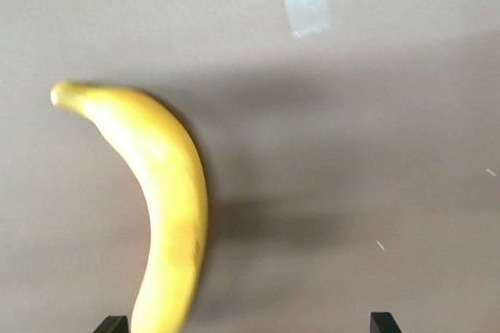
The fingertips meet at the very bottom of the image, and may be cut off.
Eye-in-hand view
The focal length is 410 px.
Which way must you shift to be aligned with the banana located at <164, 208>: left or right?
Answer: Left
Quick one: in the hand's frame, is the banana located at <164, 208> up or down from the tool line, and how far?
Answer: 3.2 centimeters up
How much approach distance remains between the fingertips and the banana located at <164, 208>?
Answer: Around 8.0 centimeters
